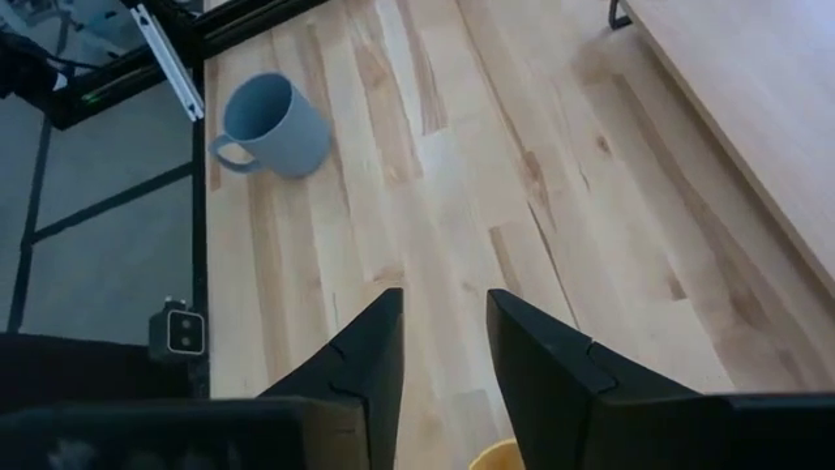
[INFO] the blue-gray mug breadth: 11.0 centimetres
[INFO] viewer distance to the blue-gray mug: 42.3 centimetres
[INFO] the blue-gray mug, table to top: 8.9 centimetres
